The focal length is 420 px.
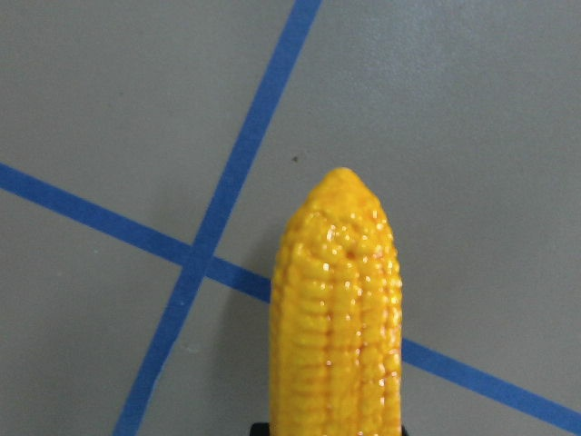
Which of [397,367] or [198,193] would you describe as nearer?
[397,367]

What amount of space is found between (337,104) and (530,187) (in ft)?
0.30

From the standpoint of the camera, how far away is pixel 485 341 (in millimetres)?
185

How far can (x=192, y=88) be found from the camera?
0.17 metres

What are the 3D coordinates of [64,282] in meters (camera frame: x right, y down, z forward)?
(-0.097, 0.029, 0.180)

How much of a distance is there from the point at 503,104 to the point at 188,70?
13.3 centimetres

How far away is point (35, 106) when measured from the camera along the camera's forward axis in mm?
174

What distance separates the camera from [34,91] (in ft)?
0.57

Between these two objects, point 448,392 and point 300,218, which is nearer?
point 300,218

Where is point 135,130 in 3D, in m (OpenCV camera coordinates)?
(-0.065, -0.036, 0.175)

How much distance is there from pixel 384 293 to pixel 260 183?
7.6 cm

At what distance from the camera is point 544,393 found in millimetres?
188

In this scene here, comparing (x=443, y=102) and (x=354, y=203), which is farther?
(x=443, y=102)

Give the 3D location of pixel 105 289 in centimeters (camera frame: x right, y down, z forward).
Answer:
(-8.0, 3.1, 18.1)

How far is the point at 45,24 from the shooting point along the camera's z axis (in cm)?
17.1

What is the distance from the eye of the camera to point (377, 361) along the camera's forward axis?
122 millimetres

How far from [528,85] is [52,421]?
25.3cm

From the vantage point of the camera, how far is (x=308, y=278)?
124mm

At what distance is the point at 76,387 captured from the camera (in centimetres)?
18.4

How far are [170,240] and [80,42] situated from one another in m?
0.09

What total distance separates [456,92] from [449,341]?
0.354 feet
